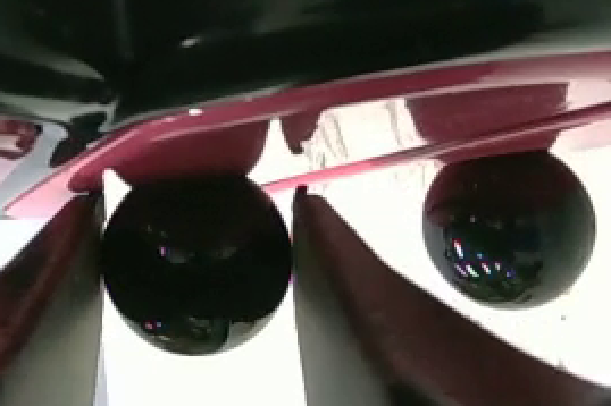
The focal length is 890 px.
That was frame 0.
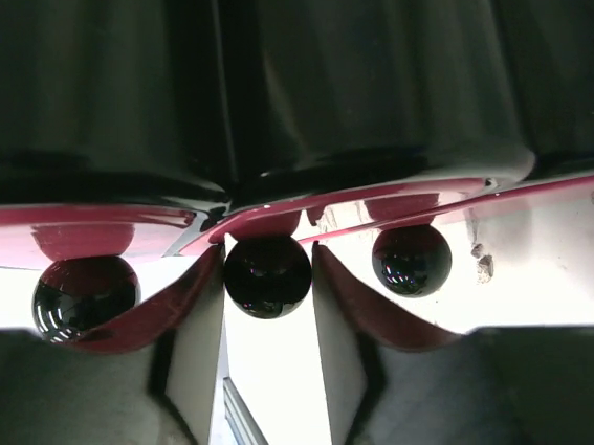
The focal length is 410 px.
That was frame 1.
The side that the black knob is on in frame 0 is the right.
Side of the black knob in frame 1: right.
